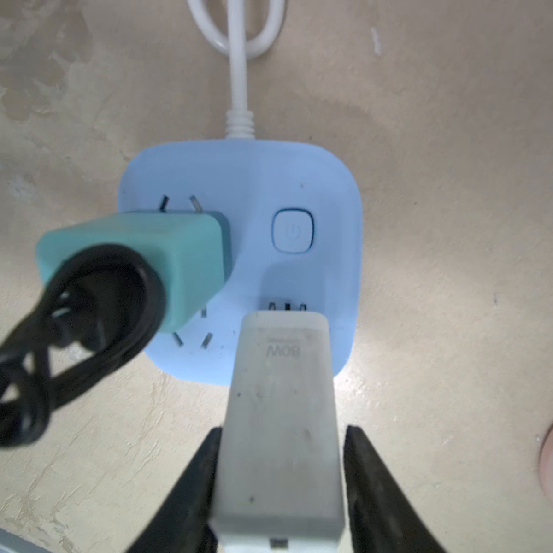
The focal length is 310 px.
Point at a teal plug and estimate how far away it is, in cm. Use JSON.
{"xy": [180, 243], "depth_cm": 8.2}
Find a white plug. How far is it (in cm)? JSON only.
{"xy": [279, 508], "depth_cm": 6.4}
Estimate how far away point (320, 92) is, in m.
0.133
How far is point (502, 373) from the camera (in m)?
0.160
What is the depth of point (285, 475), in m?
0.068
